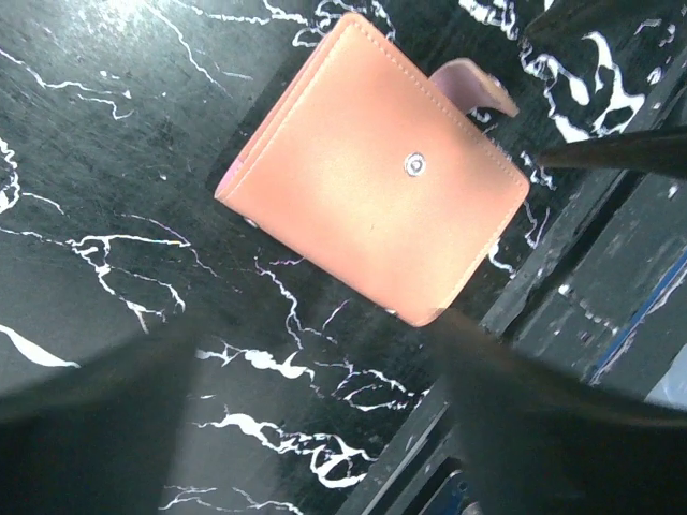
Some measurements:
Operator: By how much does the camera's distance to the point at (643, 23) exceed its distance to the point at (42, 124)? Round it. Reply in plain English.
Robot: Subtracting the depth of the point at (42, 124) from that of the point at (643, 23) gives 6 centimetres.
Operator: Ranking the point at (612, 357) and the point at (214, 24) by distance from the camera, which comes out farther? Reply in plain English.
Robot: Measured from the camera, the farther of the point at (612, 357) and the point at (214, 24) is the point at (612, 357).
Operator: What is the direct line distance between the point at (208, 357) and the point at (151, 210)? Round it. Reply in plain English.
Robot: A straight line from the point at (208, 357) to the point at (151, 210) would be 7 centimetres long.
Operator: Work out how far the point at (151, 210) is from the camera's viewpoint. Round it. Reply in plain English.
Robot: The point at (151, 210) is at a depth of 17 centimetres.
